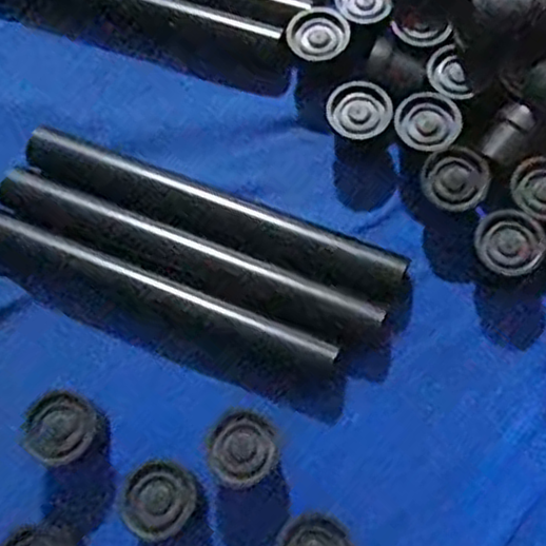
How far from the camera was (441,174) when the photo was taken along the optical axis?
370 millimetres

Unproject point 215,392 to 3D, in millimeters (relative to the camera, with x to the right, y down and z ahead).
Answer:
(-29, 62, 378)

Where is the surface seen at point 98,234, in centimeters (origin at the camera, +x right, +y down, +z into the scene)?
(-9.3, -2.1, 39.3)

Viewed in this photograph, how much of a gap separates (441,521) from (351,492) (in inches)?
1.87

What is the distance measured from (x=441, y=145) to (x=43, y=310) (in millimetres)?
234

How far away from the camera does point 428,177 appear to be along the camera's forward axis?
0.373 m

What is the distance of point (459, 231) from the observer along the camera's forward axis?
1.288 ft

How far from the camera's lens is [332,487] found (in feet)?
1.200

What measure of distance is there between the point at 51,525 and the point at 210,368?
0.105 meters

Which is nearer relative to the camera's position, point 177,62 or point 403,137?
point 403,137

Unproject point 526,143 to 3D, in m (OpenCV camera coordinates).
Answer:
(0.136, -0.069, 0.374)

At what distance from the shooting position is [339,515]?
362mm

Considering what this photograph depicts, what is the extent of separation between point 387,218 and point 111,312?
0.522 ft

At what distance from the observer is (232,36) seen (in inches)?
16.92

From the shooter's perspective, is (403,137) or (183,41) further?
(183,41)

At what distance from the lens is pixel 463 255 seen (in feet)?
1.274

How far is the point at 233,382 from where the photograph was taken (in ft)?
1.232

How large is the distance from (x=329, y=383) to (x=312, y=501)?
0.193 ft

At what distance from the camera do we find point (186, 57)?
0.443m

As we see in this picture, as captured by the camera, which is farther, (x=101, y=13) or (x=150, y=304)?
(x=101, y=13)

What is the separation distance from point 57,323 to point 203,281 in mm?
87
